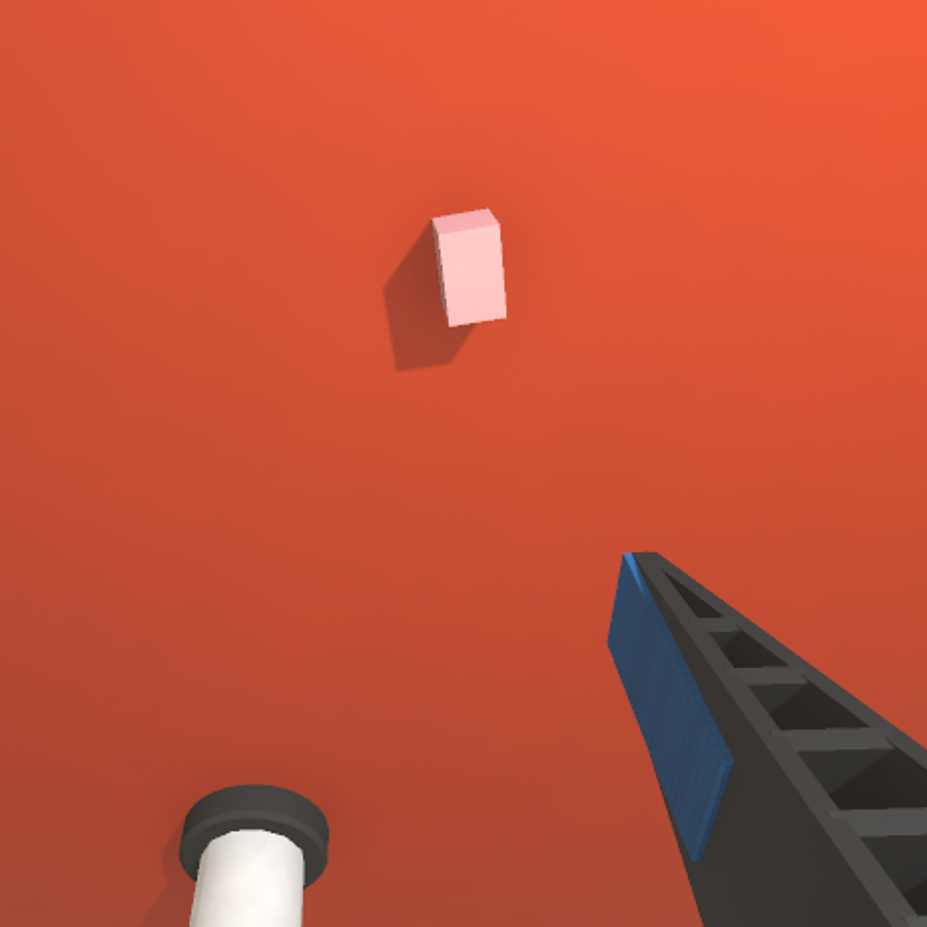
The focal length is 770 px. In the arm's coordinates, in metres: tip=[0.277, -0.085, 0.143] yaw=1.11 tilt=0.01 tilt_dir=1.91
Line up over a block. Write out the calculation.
Block: at (469, 266)
Where the gripper would land: (330, 211)
Gap right in the picture ~ 0.050 m
Gap up in the picture ~ -0.015 m
Picture right, in the arm's axes = (cos(yaw), sin(yaw)) = (cos(1.11), sin(1.11)) = (0.445, 0.896)
Picture up, in the arm's axes = (-sin(yaw), cos(yaw)) = (-0.896, 0.445)
Move = gap right * picture right + gap up * picture up = 0.050 * (0.445, 0.896) + (-0.015) * (-0.896, 0.445) = (0.036, 0.038) m
Goal = tip + move = (0.277, -0.085) + (0.036, 0.038) = (0.313, -0.047) m
Distance to move = sqrt(0.036**2 + 0.038**2) = 0.052 m
Already lined up (within 0.02 m)? 0.052 >= 0.02, so no
